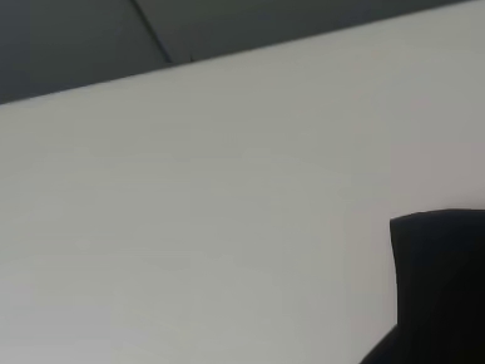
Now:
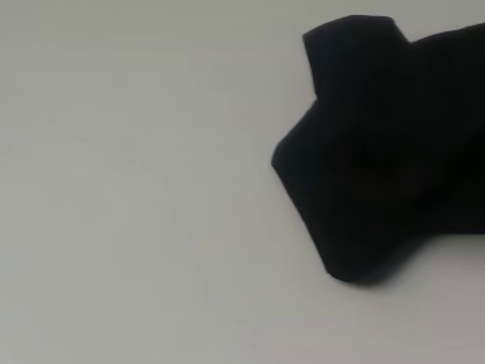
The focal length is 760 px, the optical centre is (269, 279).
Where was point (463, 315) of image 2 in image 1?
out of view
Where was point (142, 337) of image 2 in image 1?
out of view
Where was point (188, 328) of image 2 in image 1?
out of view
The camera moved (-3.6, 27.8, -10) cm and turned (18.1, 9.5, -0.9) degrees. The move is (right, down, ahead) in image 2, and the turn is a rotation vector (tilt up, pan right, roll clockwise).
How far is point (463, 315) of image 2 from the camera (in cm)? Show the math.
Match in image 1: out of view, so can't triangulate
Depth by eye ≈ 43.4 cm
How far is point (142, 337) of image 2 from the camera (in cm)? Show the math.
Match in image 1: out of view, so can't triangulate
Depth by eye ≈ 42.9 cm
